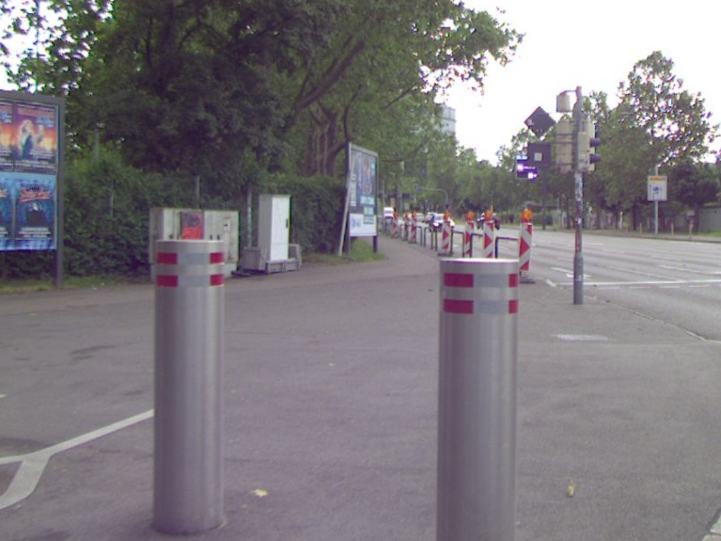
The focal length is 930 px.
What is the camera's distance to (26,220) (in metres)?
17.3

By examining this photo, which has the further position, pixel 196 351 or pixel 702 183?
pixel 702 183

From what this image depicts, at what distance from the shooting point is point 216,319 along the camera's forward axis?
12325 millimetres

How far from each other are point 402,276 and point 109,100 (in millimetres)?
7896

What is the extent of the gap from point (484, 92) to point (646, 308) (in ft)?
109

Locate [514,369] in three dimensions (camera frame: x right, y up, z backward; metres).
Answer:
(1.37, -0.83, -8.20)

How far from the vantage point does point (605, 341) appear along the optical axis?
10.1 m

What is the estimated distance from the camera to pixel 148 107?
71.2 feet

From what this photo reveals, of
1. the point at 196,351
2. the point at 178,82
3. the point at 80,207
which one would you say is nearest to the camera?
the point at 196,351

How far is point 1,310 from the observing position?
13.4 meters

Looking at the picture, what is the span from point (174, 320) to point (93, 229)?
8.50 meters

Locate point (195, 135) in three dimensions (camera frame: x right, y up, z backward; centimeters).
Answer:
(-400, 319, -2310)

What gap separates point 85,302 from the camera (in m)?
14.5

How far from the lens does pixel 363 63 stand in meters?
29.5

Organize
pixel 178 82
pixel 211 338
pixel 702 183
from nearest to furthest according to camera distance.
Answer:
pixel 211 338
pixel 178 82
pixel 702 183

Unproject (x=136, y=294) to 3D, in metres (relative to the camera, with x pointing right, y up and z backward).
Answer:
(-3.74, -0.37, -16.14)

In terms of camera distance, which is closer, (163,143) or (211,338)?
(211,338)

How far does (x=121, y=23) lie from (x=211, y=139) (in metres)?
3.55

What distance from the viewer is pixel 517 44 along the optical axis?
126ft

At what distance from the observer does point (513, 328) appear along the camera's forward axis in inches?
457

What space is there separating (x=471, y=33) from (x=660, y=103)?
38589 mm

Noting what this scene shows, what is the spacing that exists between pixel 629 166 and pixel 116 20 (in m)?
57.3

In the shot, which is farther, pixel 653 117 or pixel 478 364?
pixel 653 117
